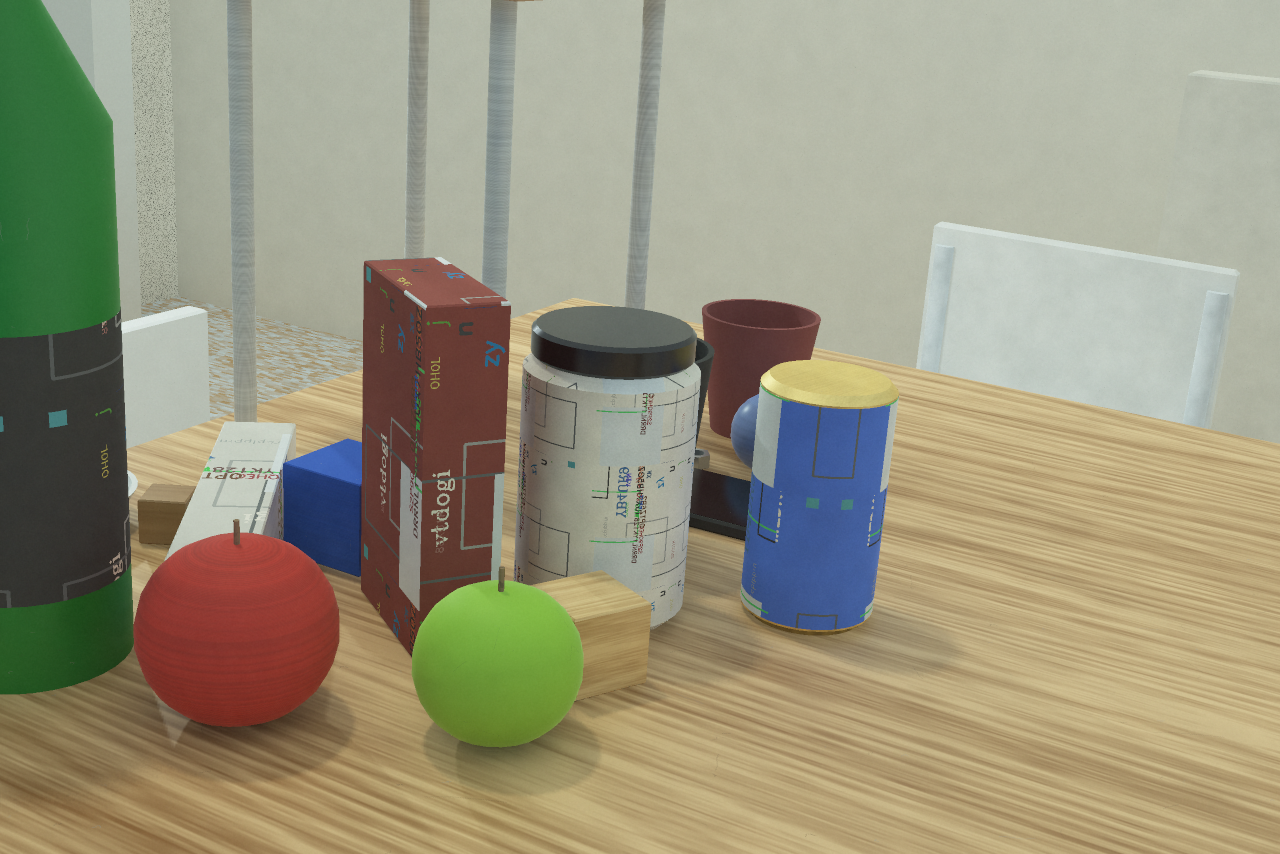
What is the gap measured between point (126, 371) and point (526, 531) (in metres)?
1.723

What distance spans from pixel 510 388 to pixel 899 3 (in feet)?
8.634

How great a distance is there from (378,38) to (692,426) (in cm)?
372.5

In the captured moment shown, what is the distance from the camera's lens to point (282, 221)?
456.8 centimetres

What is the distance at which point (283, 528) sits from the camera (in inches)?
32.64

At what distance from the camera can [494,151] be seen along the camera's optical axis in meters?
0.837

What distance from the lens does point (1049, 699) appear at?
71.4cm

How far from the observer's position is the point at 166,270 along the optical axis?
15.738 feet

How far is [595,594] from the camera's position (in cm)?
69.4

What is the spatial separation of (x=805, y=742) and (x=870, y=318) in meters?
3.101

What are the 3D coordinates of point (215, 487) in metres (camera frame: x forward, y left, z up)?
(0.782, 0.211, -0.030)

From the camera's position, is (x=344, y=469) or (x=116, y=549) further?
(x=344, y=469)

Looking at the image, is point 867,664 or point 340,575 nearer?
point 867,664

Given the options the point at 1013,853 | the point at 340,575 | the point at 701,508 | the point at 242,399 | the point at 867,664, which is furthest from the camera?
the point at 242,399

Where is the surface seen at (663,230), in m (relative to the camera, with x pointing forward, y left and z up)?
(3.928, -0.059, 0.492)

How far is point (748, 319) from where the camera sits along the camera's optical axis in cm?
106.4

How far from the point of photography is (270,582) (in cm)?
61.8
